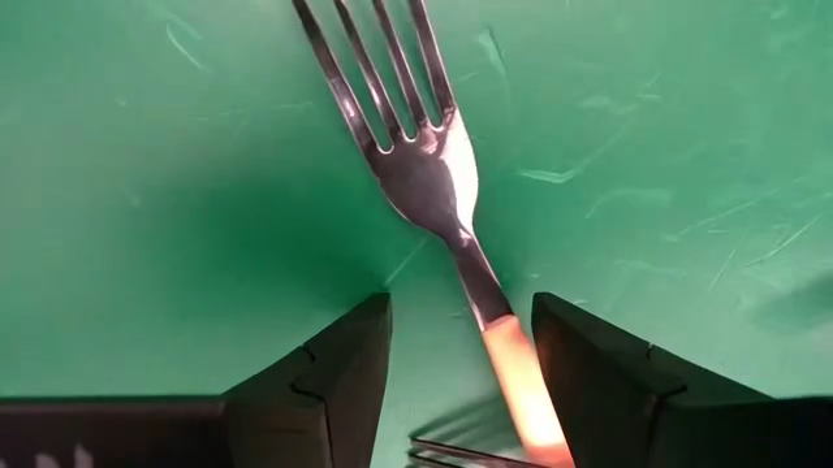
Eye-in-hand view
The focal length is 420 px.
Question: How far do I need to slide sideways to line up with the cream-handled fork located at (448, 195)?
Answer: left: 0.3cm

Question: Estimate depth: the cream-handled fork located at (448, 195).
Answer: ~10.5cm

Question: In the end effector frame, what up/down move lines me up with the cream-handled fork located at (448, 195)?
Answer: up: 2.9cm

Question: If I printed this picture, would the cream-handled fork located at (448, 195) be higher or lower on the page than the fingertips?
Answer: higher

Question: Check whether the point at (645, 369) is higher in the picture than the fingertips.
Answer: no

